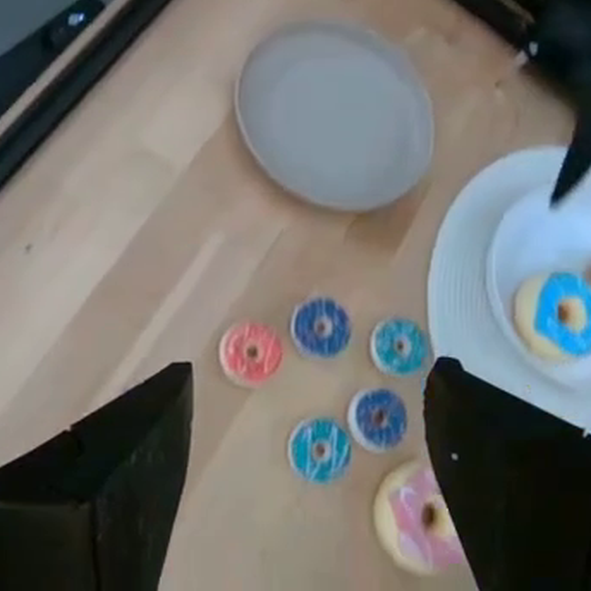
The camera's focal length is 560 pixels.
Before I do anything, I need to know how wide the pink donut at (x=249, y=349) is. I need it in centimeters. 4.6 cm
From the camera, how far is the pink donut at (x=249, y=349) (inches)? 16.7 in
